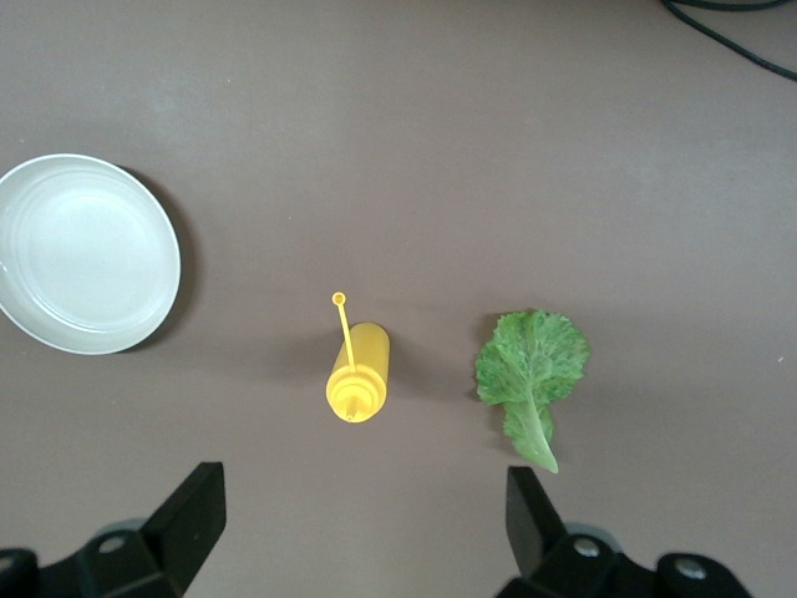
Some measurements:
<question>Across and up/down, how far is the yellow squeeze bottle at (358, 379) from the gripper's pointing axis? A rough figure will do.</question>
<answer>The alignment correction needed for the yellow squeeze bottle at (358, 379) in gripper coordinates is 1 in left and 1 in down.</answer>
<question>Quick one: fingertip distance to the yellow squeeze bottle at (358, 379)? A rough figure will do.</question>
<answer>The fingertips are 8 in from the yellow squeeze bottle at (358, 379).</answer>
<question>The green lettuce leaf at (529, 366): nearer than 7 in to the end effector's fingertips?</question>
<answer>no</answer>
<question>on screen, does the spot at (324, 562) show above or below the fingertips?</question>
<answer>The spot at (324, 562) appears below the fingertips in the picture.</answer>
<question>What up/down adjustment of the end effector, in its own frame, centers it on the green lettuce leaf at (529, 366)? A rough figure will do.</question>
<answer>The up/down offset of the green lettuce leaf at (529, 366) from the tool axis, in the gripper frame, is 2 in down.</answer>
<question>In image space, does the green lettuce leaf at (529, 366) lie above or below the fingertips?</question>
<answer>The green lettuce leaf at (529, 366) appears above the fingertips in the photo.</answer>
